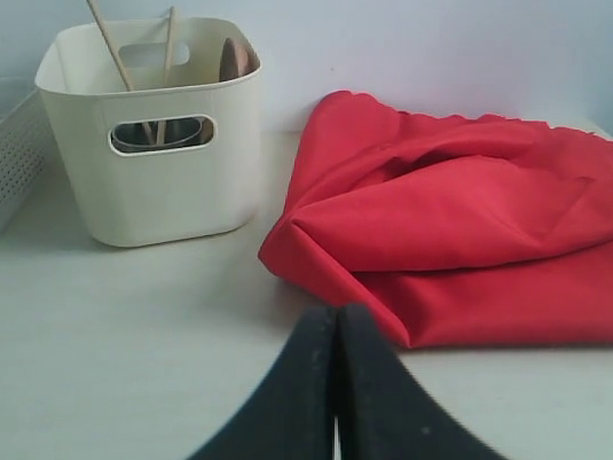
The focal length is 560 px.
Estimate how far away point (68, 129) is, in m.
0.43
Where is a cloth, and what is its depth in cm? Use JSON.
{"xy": [478, 225], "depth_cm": 44.0}
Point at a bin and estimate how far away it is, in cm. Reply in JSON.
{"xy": [181, 182], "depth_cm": 46.7}
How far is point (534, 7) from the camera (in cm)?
66.6
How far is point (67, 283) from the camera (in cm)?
45.2
